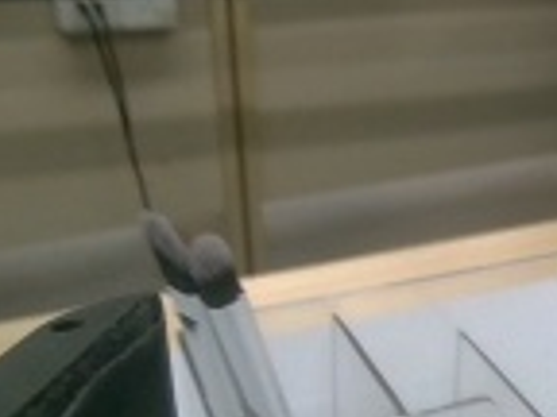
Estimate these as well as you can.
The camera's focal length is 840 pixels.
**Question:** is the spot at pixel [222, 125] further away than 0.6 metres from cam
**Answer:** Yes

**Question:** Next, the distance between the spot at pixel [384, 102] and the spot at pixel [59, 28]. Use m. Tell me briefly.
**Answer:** Looks like 0.58 metres.

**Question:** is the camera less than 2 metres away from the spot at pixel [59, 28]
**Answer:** Yes

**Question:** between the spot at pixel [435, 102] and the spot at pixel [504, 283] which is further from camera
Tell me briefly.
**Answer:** The spot at pixel [435, 102].

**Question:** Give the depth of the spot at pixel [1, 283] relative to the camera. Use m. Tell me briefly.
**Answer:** The depth is 1.84 metres.

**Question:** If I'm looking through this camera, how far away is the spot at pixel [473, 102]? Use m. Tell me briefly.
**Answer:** 1.69 metres from the camera.

